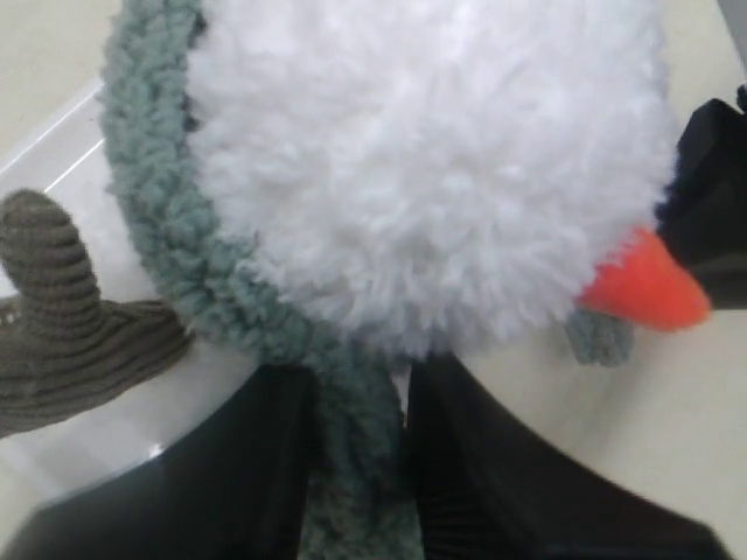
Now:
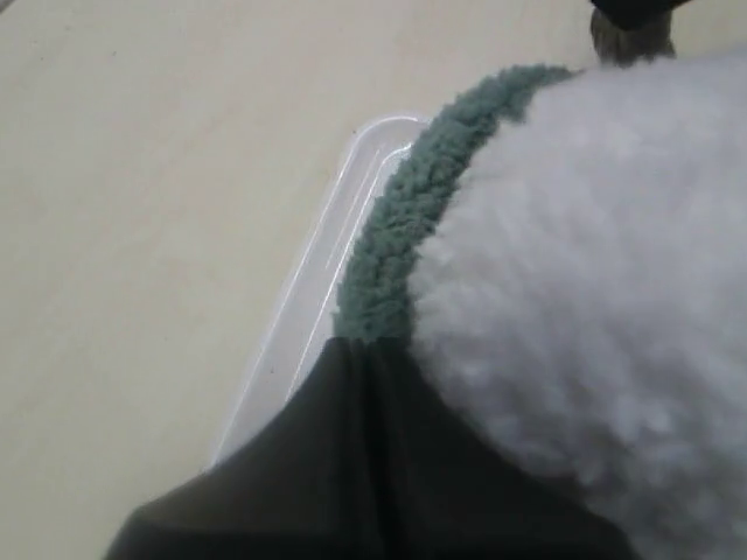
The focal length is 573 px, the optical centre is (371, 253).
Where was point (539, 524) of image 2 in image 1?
on the gripper
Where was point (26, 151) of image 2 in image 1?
out of view
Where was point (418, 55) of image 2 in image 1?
out of view
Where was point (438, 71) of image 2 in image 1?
out of view
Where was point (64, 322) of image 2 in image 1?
out of view
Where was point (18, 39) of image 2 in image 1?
out of view
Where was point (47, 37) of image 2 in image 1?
out of view
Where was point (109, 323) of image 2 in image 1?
out of view
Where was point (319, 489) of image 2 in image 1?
on the gripper
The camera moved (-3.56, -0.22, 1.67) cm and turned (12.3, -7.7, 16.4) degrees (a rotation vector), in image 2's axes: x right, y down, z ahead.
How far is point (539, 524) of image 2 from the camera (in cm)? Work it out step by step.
Match in image 1: it moves with the camera, so can't triangulate
Depth by eye ≈ 5.5 cm
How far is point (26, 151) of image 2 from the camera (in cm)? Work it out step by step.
Match in image 1: out of view, so can't triangulate
Depth by eye ≈ 31.0 cm
